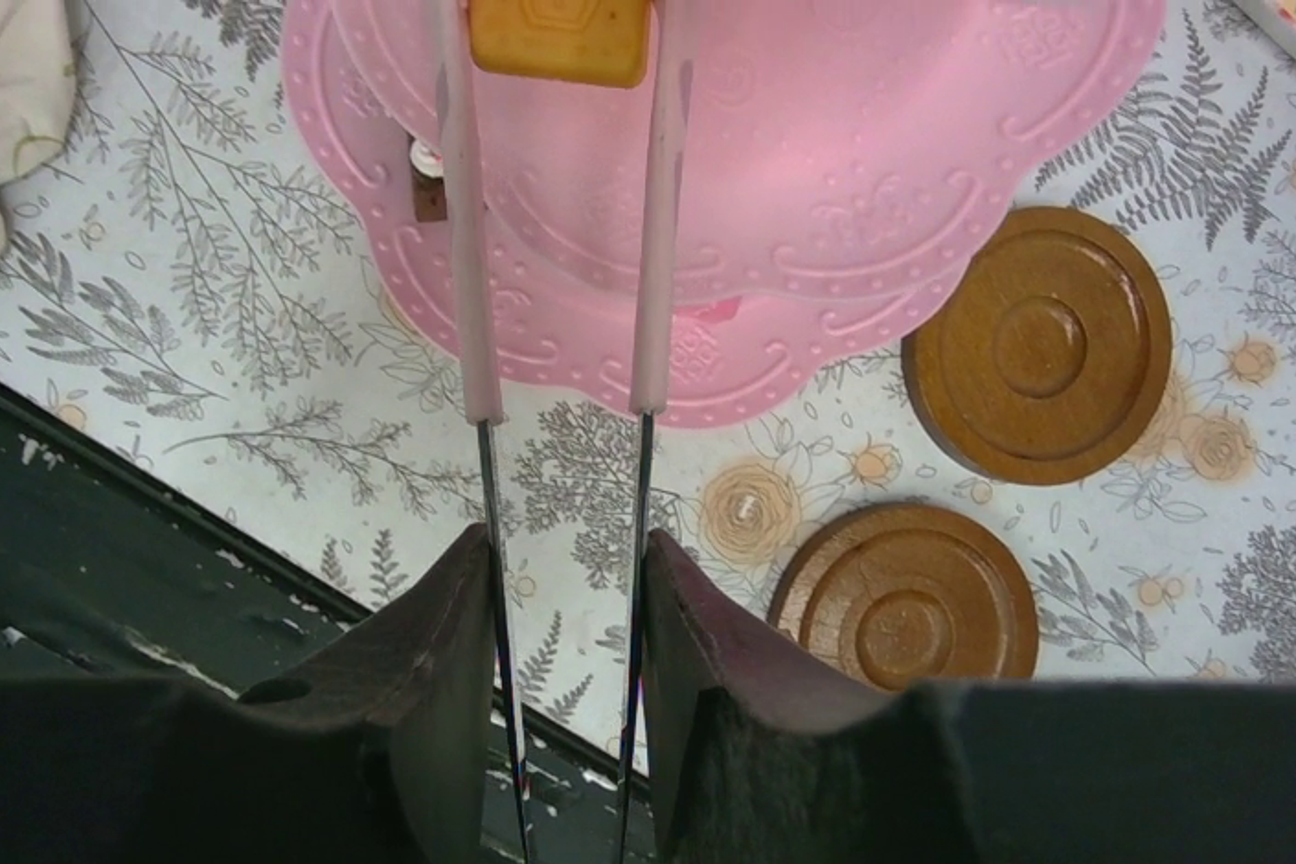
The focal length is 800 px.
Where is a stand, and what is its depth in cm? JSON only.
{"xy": [817, 166], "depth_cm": 19.9}
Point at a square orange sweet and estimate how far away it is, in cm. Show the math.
Position in the image: (559, 37)
Edge pixels: (469, 44), (648, 44)
Apparent size = 648 - 469 = 179 px
Actual size ≈ 3.5 cm
Depth = focal length * actual size / apparent size = 800 * 3.5 / 179 = 15.6 cm
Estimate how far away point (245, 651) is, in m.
0.29
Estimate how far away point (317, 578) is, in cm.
29.5
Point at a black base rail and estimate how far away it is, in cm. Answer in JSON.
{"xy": [8, 534], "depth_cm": 28.1}
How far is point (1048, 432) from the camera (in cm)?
31.3
